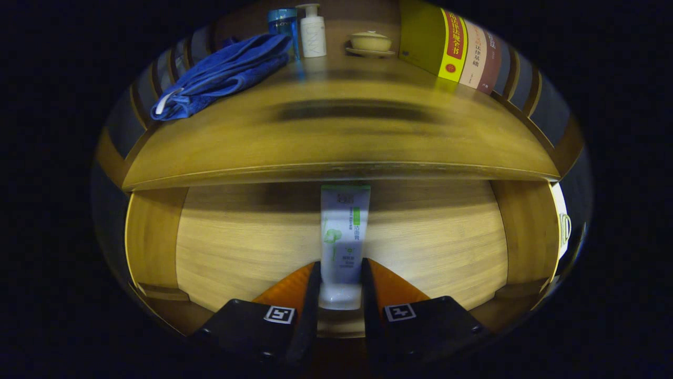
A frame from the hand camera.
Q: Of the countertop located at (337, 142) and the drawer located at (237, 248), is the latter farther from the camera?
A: Yep.
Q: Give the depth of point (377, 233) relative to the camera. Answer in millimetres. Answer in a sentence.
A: The camera sees point (377, 233) at a depth of 170 mm.
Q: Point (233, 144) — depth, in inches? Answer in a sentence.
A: Point (233, 144) sits 3 in from the camera.
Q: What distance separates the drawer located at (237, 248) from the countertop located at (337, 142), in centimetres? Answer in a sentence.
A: From the drawer located at (237, 248) to the countertop located at (337, 142) it is 17 cm.
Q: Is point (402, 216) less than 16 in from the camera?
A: Yep.
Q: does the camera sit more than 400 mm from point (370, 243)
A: Nope.
